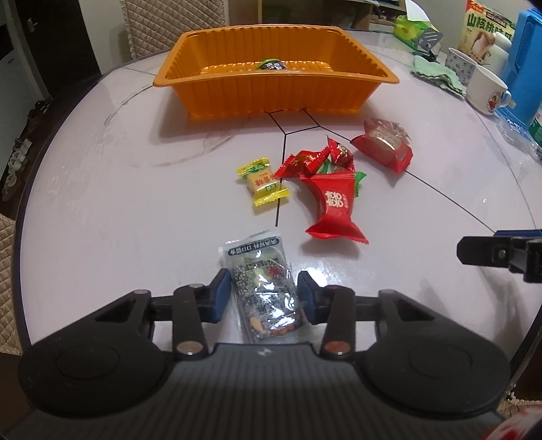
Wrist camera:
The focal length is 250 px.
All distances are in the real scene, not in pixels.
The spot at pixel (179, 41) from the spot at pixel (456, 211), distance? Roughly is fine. 437 millimeters.
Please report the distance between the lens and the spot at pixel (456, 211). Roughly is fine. 216 millimeters.
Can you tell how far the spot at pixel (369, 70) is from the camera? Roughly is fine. 275 millimeters.
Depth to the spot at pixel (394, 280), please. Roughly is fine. 181 millimeters.
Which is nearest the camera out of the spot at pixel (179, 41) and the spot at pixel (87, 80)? The spot at pixel (179, 41).
